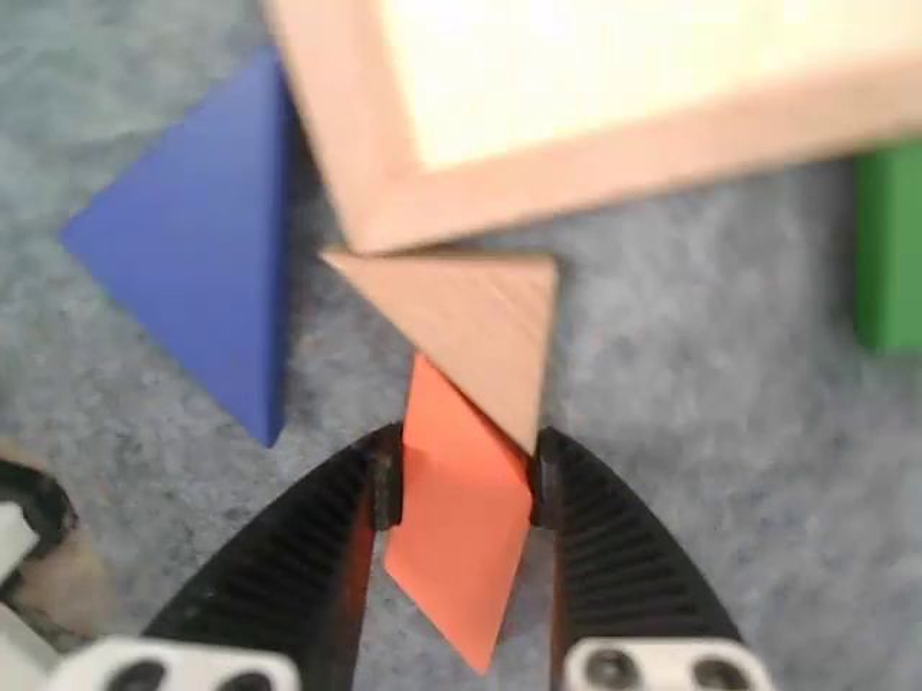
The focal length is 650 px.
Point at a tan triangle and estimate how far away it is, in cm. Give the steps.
Position in the image: (468, 318)
Edges: (425, 354), (522, 254)
Apparent size = sqrt((522 - 425)^2 + (354 - 254)^2) = 139 px
Real size ≈ 2.3 cm
Depth = focal length * real size / apparent size = 650 * 2.3 / 139 = 10.8 cm
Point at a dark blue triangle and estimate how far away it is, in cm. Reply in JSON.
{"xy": [203, 288], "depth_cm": 10.3}
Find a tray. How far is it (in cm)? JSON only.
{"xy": [649, 144], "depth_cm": 8.8}
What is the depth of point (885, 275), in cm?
9.6
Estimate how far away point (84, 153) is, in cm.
10.1
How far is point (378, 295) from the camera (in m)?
0.10
